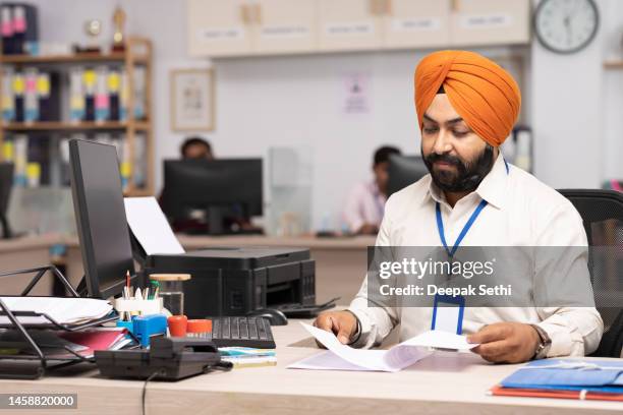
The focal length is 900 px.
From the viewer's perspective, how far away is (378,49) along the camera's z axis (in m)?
6.12

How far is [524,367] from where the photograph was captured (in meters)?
1.51

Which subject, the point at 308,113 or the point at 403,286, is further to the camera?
the point at 308,113

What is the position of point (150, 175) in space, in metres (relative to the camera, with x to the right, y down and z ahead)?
(-1.22, -0.24, 6.85)

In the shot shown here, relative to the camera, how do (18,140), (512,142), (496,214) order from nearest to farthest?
(496,214)
(512,142)
(18,140)

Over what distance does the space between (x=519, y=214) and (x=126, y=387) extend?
976 mm

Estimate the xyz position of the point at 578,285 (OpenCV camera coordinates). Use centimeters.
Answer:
(55, 16, 187)

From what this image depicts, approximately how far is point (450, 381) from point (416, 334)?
1.96 ft

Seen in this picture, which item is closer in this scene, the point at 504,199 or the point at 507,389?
the point at 507,389

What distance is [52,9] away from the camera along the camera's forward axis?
7039 millimetres

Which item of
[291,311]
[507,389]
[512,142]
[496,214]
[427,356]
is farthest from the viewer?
[512,142]

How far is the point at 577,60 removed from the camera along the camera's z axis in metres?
5.80

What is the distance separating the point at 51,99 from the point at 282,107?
1.79 m

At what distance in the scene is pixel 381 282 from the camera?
2150 mm

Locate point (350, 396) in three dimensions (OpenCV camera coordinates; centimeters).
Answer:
(6, 28, 135)

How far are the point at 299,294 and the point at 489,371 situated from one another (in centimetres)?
107

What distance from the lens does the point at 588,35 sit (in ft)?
18.9

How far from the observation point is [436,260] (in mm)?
2041

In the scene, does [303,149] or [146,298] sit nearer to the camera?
[146,298]

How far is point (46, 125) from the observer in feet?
22.1

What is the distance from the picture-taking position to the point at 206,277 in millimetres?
2312

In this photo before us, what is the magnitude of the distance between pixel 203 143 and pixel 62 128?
4.51 ft

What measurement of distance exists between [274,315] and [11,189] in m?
3.82
